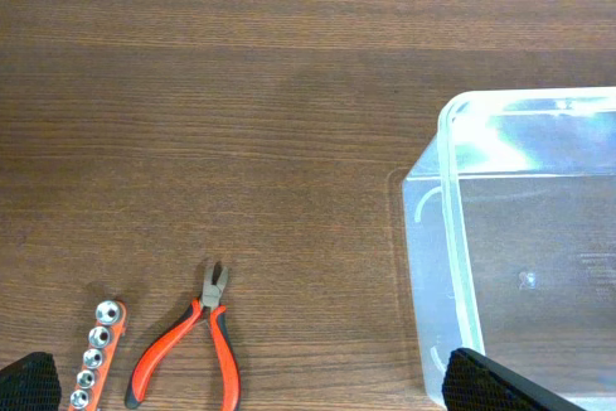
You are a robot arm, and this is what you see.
To keep the orange socket rail at (x=106, y=333) from colliding with the red-handled pliers at (x=207, y=303), which sideways direction in the image should it not be moved, left or right?
right
After rotating the image 360 degrees, does the orange socket rail at (x=106, y=333) appear to the left of the red-handled pliers at (x=207, y=303)?
yes
